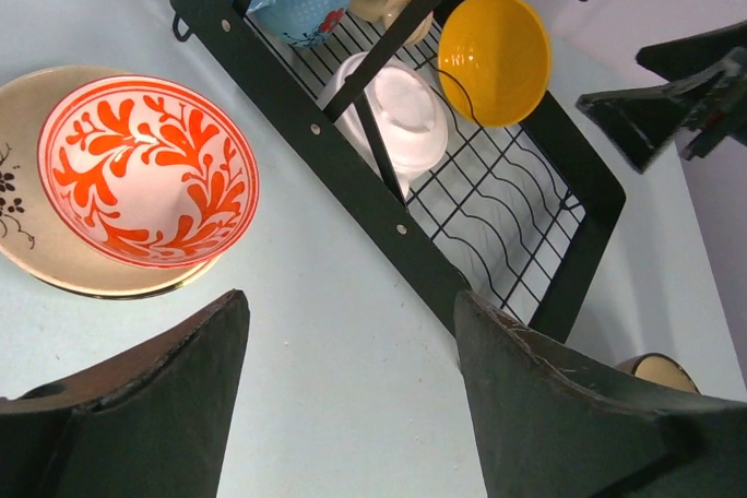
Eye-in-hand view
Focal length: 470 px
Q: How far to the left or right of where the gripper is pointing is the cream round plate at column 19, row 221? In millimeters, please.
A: 185 millimeters to the left.
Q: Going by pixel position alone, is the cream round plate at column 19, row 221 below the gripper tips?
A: No.
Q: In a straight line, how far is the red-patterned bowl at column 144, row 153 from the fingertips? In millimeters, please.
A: About 210 millimeters.
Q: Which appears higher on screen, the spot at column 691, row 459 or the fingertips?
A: The fingertips.
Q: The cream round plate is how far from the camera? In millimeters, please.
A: About 260 millimeters.
